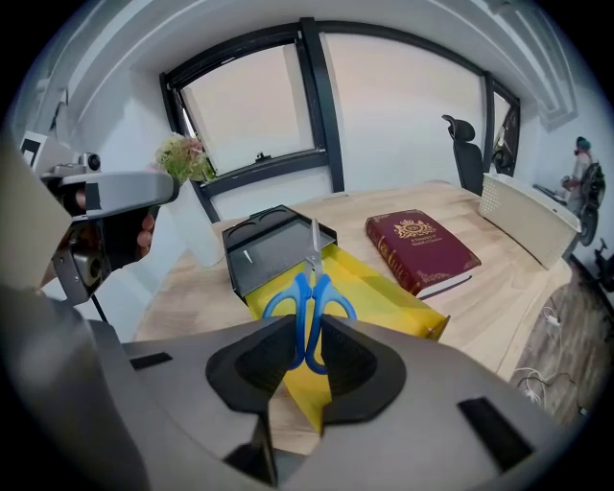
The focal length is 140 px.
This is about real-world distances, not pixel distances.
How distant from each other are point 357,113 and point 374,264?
96.7 cm

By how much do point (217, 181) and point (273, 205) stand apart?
429 millimetres

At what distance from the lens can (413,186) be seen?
1.951 ft

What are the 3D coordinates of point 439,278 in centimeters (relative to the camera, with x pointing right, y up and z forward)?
(20.3, -5.4, 17.6)

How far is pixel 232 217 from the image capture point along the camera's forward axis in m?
1.03

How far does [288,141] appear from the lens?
886mm

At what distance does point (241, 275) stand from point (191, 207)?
0.25 m

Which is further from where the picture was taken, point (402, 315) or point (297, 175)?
point (297, 175)

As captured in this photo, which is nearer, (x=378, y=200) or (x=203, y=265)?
(x=203, y=265)

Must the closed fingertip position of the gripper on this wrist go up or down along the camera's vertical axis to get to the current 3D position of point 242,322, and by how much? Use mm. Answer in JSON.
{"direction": "down", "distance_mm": 93}

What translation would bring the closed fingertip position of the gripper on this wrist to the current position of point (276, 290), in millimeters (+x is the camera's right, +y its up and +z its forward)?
(-56, -38, 167)

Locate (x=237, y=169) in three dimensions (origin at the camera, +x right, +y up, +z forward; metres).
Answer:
(-0.524, 0.551, 0.935)

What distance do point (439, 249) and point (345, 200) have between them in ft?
1.36

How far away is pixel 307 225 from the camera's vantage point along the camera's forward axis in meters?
0.34

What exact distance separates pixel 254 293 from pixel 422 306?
26.8 centimetres

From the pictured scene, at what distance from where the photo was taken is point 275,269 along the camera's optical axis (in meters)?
0.25

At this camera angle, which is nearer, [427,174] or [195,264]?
[195,264]

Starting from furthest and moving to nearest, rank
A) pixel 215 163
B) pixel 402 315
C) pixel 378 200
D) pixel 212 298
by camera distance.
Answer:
pixel 215 163 → pixel 378 200 → pixel 212 298 → pixel 402 315

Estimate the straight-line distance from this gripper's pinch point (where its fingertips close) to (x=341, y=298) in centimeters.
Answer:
3.8

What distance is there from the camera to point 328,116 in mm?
645

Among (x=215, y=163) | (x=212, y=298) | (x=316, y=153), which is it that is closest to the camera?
(x=212, y=298)

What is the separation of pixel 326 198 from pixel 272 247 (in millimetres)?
438

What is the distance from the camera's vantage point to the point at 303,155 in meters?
0.81

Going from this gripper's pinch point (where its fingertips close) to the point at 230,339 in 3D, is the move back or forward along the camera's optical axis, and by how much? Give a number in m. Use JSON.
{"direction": "back", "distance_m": 0.045}

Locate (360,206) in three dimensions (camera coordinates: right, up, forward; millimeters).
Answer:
(191, 139, 511)

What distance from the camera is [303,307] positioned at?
11.4 cm

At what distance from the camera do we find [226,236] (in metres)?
0.36
